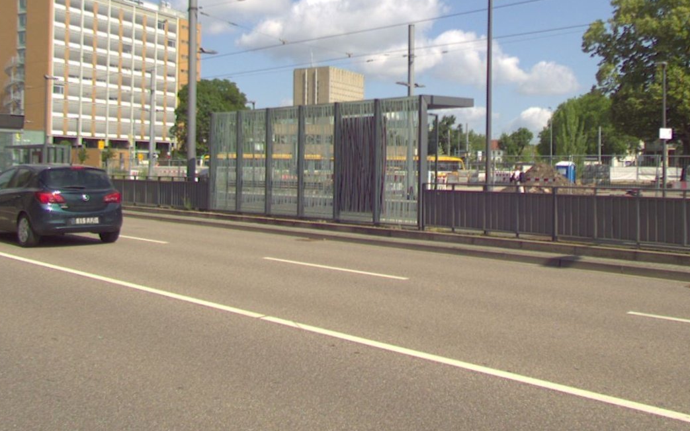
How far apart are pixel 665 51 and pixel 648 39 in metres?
3.94

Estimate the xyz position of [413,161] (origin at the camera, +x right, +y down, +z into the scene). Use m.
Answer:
(1.41, -1.07, 13.35)

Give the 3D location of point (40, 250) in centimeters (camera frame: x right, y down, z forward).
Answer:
(-507, 54, 1136)

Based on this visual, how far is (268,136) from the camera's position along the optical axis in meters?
16.4

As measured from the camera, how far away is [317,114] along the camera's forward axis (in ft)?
50.1

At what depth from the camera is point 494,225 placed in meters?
12.1

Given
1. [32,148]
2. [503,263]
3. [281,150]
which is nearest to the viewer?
[503,263]

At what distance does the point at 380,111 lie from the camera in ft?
45.4

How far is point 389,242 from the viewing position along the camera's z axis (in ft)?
43.8

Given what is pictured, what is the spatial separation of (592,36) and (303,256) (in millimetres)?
59695

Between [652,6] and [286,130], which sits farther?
[652,6]

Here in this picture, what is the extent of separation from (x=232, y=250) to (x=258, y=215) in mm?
4887

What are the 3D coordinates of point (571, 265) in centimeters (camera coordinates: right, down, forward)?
(362, 77, 1048)

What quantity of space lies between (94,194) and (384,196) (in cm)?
570

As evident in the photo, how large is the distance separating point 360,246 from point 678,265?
605 cm

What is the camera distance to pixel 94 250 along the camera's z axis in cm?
1220

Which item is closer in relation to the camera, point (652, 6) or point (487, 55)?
point (487, 55)

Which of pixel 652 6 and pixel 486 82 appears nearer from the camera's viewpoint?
pixel 486 82

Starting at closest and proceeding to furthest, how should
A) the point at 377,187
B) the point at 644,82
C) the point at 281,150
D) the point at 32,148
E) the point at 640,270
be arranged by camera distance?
1. the point at 640,270
2. the point at 377,187
3. the point at 281,150
4. the point at 32,148
5. the point at 644,82

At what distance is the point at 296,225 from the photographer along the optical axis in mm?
15648

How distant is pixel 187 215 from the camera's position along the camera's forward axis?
1879 cm

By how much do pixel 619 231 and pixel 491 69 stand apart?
377 centimetres

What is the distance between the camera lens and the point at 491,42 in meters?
12.2
